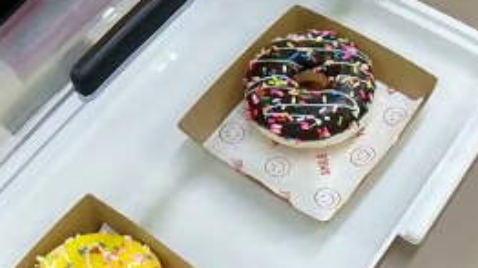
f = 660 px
would the sprinkled chocolate donut at [311, 81] be more than 20 cm across
No.

Let me know the depth of the yellow donut at [112, 263]. Give it in centimetres. No need to be exact.
Roughly 41 cm.

